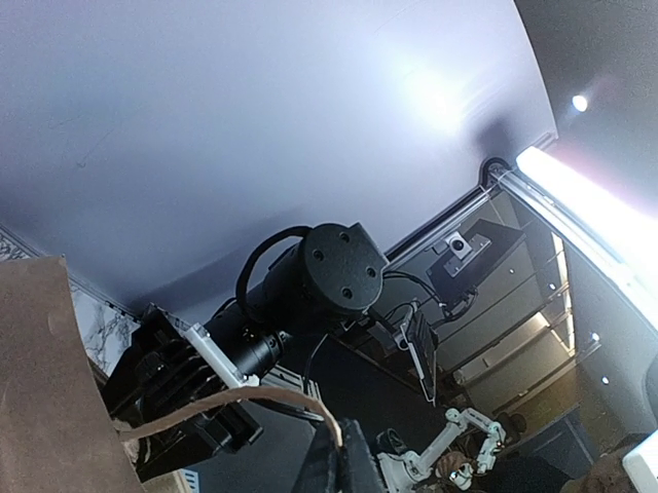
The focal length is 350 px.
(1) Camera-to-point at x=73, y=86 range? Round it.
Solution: Approx. 0.38 m.
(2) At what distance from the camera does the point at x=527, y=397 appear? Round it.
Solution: Approx. 3.87 m.
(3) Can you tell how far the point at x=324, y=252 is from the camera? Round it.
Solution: Approx. 0.20 m.
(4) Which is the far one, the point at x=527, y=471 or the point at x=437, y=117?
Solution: The point at x=527, y=471.
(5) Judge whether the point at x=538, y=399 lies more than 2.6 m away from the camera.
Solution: Yes.
